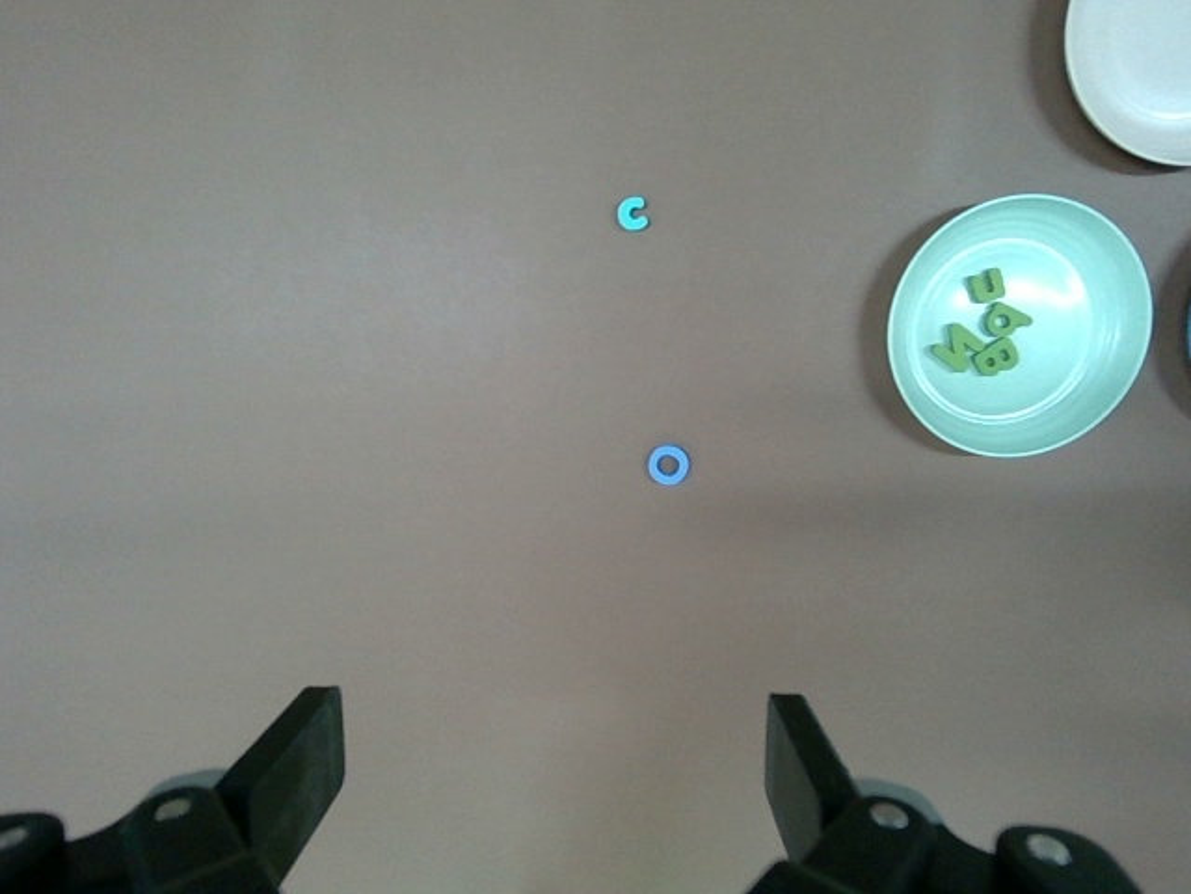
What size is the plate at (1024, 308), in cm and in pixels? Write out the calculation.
Physical size: about 19.6 cm
Edges: (888, 325), (1150, 325)
Apparent size = 1150 - 888 = 262 px
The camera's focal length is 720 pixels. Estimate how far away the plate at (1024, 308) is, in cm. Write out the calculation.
Distance = focal length * physical size / apparent size = 720 * 19.6 / 262 = 53.9 cm
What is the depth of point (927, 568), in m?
0.61
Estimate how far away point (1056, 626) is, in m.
0.61
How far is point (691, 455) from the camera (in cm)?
59.8
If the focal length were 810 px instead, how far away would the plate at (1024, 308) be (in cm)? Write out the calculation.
Distance = focal length * physical size / apparent size = 810 * 19.6 / 262 = 60.6 cm
